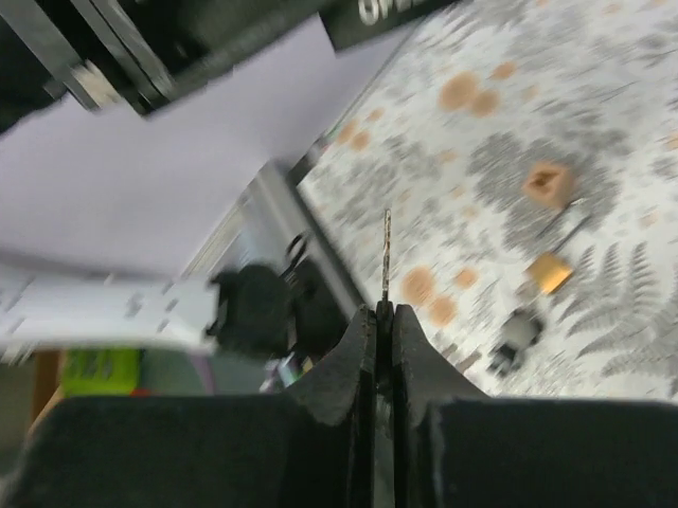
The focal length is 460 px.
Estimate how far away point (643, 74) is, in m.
0.383
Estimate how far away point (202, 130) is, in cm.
62.7
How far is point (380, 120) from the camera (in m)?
0.571
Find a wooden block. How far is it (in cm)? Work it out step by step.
Position in the image: (550, 179)
Edges: (528, 176), (572, 191)
Apparent size = √((572 − 528)² + (191 − 176)²) = 46 px
Actual size ≈ 3.8 cm
Distance from the camera = focal length × actual size ÷ apparent size = 460 × 3.8 ÷ 46 = 38.0 cm
